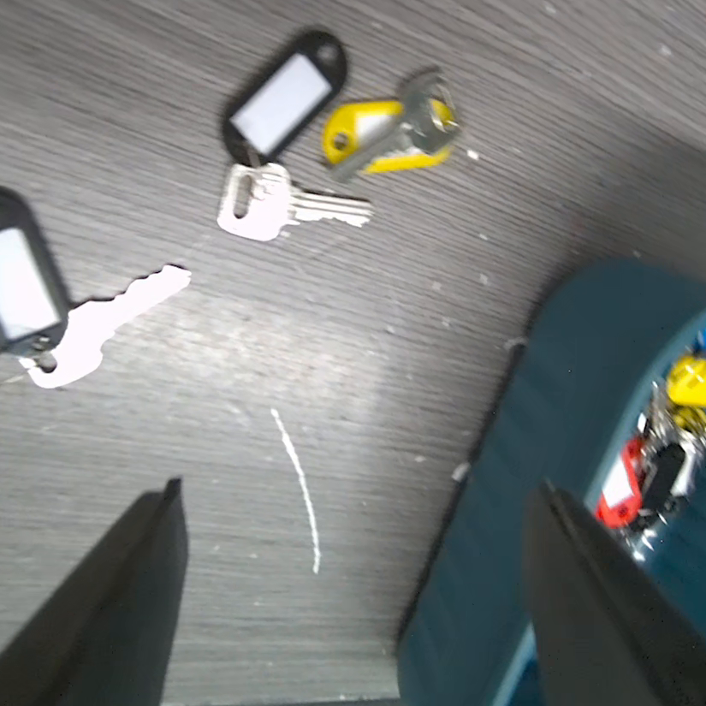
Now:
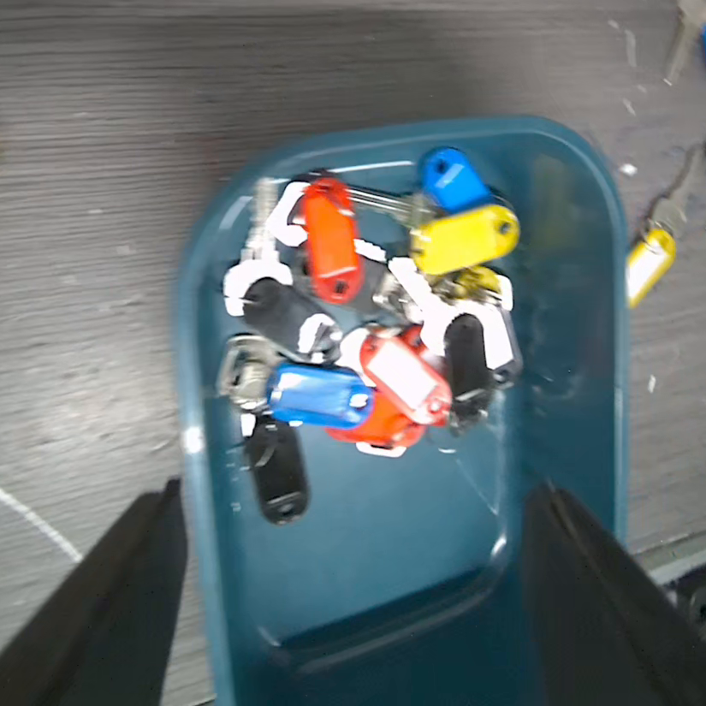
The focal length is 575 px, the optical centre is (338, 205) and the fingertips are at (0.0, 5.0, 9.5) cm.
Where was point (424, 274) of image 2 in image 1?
[671, 399]
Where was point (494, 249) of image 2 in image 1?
out of view
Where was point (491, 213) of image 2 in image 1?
out of view
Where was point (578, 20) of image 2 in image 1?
out of view
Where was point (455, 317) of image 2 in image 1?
[670, 443]
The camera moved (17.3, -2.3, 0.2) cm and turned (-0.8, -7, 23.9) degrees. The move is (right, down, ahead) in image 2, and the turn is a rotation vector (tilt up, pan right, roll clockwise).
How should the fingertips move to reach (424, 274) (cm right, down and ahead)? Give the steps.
Match in image 1: (671, 399)
Lens distortion: small
Corrected for the turn = (671, 399) rotated by (0.8, 7, -23.9) degrees = (825, 228)
Shift in x = 825 - 424 = 401 px
Pixels from centre = 825 - 338 = 487 px
Depth = (focal length * move right - pixels from centre * move ahead) / shift = (575 * 17.3 - 487 * 0.2) / 401 = (9947.5 - 97.4) / 401 = 9850.1 / 401 = 24.6 cm
Right of the camera: about 3.7 cm
Down from the camera: about 2.8 cm
From the fingertips = (right, down, depth) - fingertips = (3.7, 2.8, 24.6) - (0.0, 5.0, 9.5) = (3.7, -2.2, 15.1) cm
Between the fingers? no
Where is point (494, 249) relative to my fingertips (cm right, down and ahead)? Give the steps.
Match in image 1: out of view, so can't triangulate
Depth: about 25.3 cm
Right of the camera: about 6.8 cm
Down from the camera: about 1.8 cm
From the fingertips = (right, down, depth) - fingertips = (6.8, 1.8, 25.3) - (0.0, 5.0, 9.5) = (6.8, -3.2, 15.8) cm
Between the fingers? no
